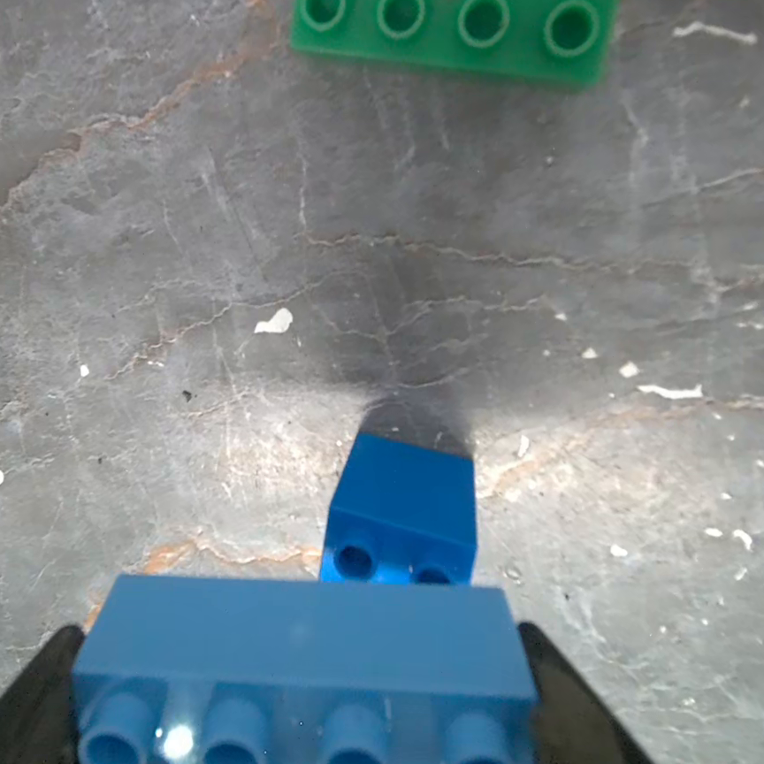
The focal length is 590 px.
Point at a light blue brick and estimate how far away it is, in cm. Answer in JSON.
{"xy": [290, 711], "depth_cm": 7.8}
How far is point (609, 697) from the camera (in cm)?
16.0
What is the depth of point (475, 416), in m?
0.15
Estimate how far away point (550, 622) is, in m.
0.16
